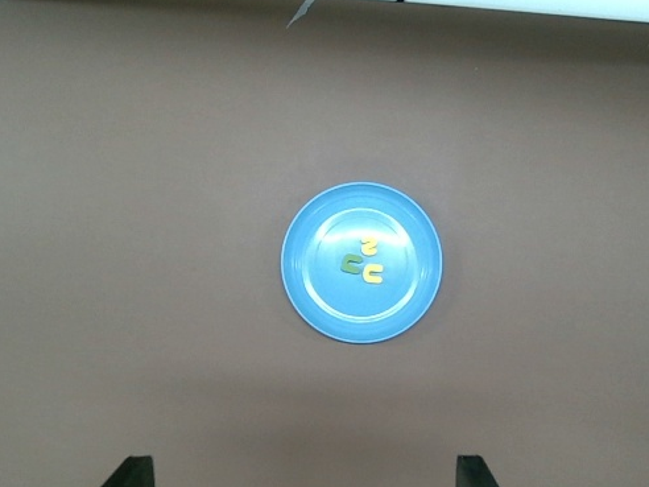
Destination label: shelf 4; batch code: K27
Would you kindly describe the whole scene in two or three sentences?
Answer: A shiny blue plate sits on a plain brownish-gray surface, with two yellow pieces and one green piece shaped like characters near its middle. Two dark gripper tips poke in at the bottom edge, and a bright white strip is visible at the top right.
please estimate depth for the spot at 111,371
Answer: roughly 25.8 inches
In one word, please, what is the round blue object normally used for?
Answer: Eating
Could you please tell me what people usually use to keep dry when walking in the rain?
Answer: An umbrella or raincoat
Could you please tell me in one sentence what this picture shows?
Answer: The picture shows a round blue plate holding three small colorful character-shaped pieces on a plain brownish-gray surface.
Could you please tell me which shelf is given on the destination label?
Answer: Shelf 4
